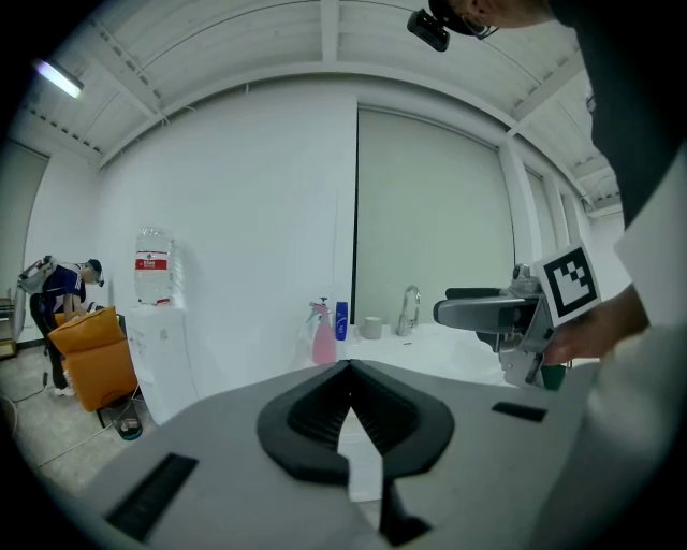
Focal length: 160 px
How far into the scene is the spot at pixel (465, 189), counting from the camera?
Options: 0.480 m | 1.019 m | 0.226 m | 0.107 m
1.019 m
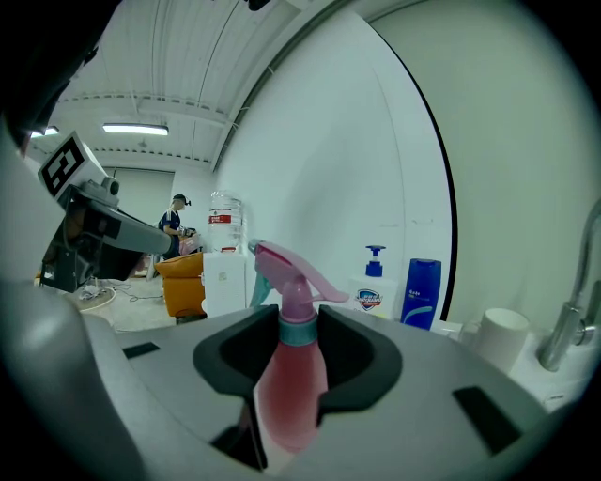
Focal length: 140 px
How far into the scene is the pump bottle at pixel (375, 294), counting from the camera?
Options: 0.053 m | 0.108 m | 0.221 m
0.221 m
